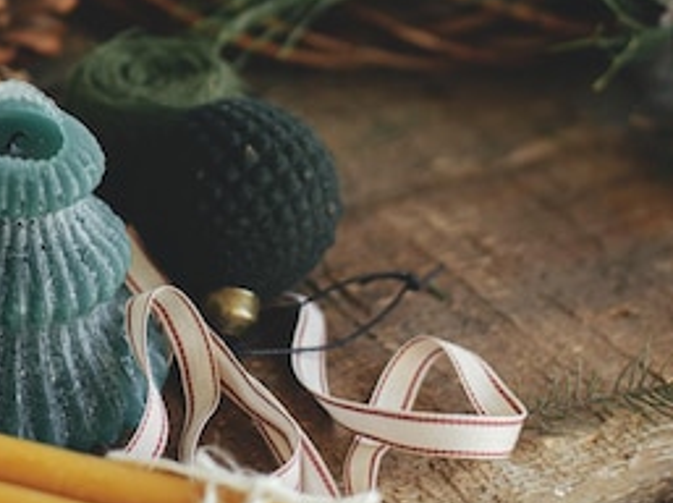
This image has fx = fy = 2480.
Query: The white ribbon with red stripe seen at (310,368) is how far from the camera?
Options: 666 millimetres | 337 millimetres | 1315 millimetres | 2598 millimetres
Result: 666 millimetres
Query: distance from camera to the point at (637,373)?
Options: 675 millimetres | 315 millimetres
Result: 675 millimetres
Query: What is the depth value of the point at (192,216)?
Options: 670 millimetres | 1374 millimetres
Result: 670 millimetres
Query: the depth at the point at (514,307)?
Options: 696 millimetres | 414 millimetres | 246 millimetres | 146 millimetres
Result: 696 millimetres
